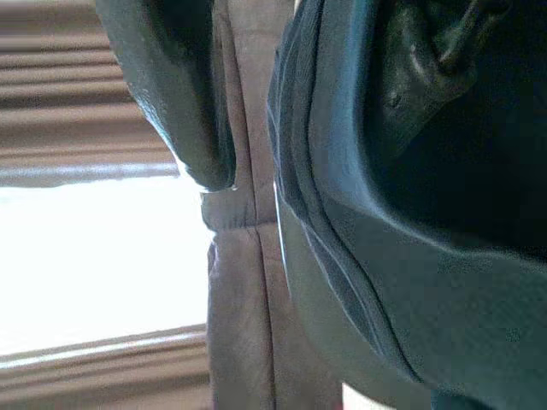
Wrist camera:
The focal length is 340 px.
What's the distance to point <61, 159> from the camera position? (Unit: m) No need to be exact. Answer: About 1.07 meters
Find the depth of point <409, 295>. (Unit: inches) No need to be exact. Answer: About 3 inches
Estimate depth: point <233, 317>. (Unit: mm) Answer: About 886 millimeters
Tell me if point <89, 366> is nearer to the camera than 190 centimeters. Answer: Yes
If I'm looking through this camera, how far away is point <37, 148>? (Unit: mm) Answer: About 1050 millimeters
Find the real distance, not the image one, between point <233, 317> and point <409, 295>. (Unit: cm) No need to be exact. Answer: About 86 centimeters
